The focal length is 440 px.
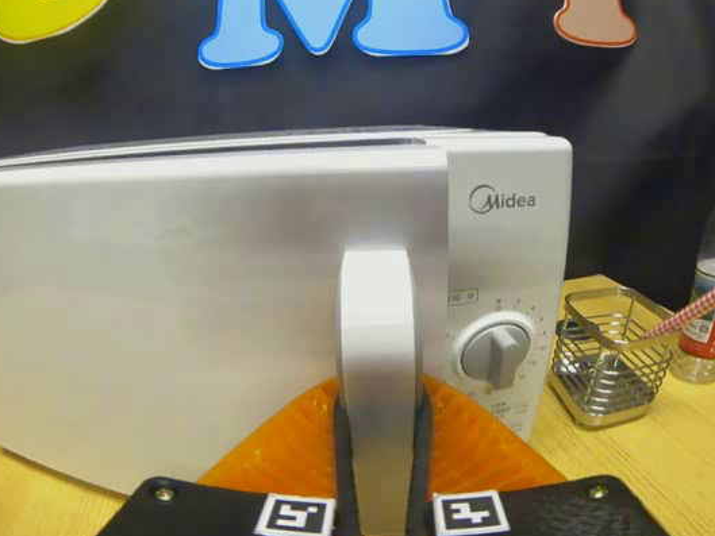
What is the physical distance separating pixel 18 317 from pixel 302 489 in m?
0.135

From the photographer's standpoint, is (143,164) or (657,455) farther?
(657,455)

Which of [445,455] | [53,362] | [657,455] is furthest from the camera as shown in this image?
[657,455]

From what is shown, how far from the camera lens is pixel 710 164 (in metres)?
0.501

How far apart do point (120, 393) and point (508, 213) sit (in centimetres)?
17.7

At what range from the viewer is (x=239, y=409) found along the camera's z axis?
0.149 meters

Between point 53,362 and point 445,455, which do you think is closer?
point 445,455

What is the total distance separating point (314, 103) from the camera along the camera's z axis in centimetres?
47.7

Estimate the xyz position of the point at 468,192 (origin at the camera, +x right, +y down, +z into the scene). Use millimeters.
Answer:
(44, -34, 170)

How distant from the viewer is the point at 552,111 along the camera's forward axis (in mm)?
491

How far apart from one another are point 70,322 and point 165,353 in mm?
40

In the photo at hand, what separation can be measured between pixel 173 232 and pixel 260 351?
5.0cm

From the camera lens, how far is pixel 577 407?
29.1 centimetres

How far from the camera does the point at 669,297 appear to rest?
58.9 centimetres

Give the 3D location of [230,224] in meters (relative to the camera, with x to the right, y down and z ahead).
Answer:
(-0.036, -0.013, 0.122)

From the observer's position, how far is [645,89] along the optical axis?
47.8 centimetres

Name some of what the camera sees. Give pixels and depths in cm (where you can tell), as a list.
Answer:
- microwave [208, 299]: 13.1 cm
- wire basket [611, 358]

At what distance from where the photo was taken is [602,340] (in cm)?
26.5
